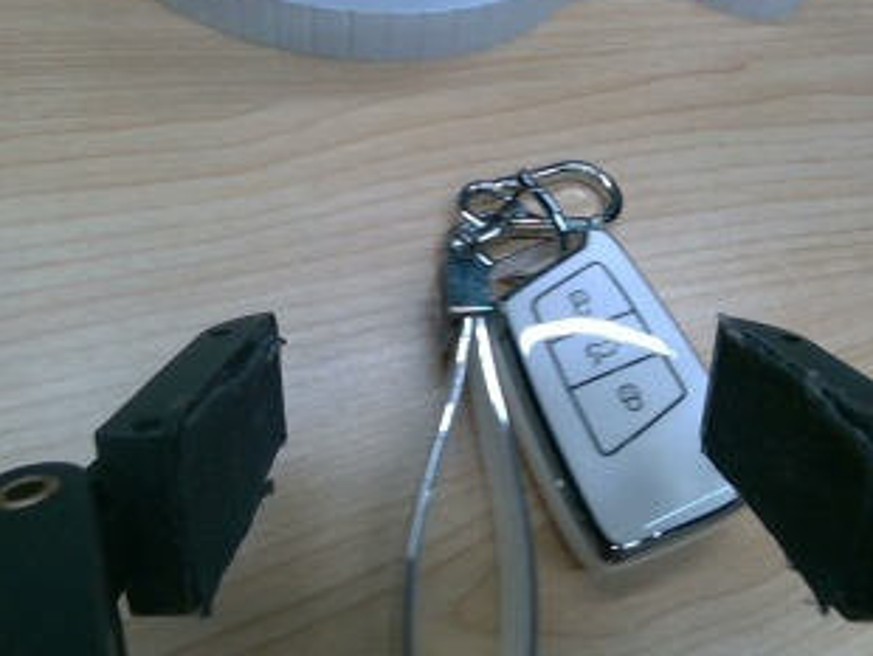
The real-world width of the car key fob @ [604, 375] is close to 38 millimetres.
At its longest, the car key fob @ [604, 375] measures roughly 59 millimetres.
